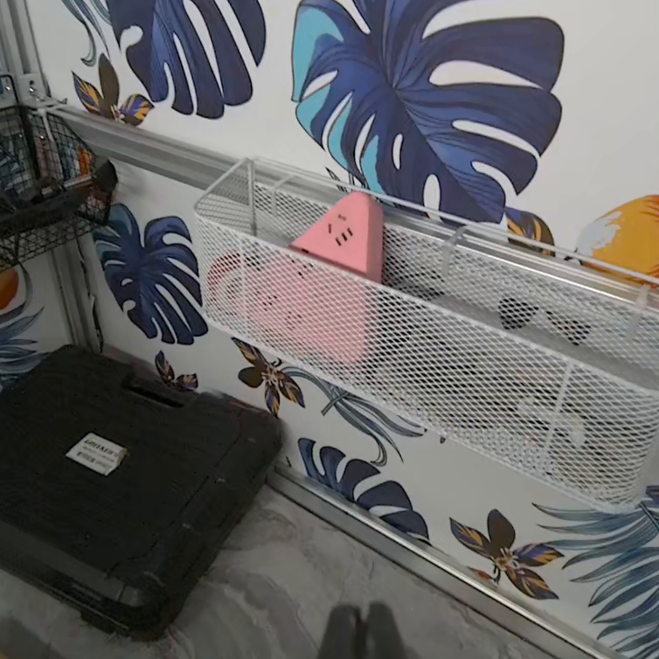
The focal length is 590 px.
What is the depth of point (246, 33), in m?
0.542
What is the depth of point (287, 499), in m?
0.769
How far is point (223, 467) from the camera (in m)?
0.705
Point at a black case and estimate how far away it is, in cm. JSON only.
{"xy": [114, 541], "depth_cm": 61.6}
